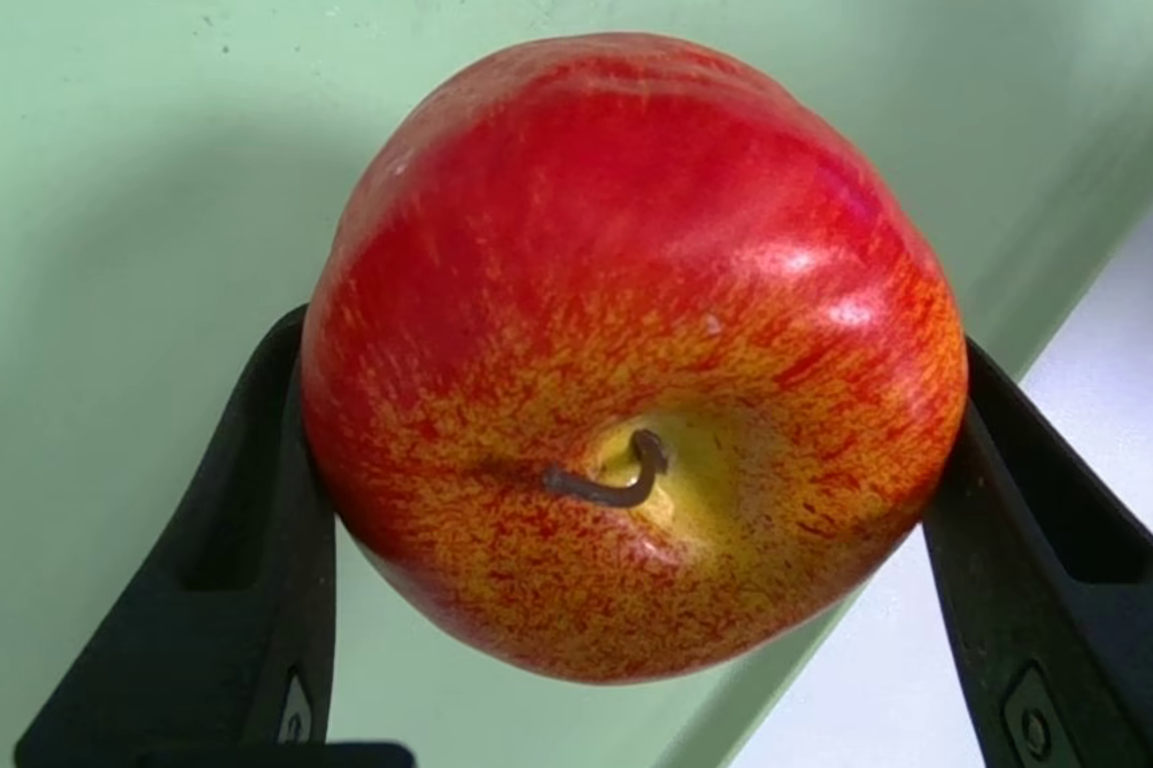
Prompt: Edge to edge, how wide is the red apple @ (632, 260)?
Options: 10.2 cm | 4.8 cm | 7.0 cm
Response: 7.0 cm

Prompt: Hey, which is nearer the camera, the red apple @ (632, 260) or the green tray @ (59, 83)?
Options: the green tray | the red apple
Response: the red apple

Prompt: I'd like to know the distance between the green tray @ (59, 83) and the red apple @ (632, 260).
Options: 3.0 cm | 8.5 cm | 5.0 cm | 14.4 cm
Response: 14.4 cm

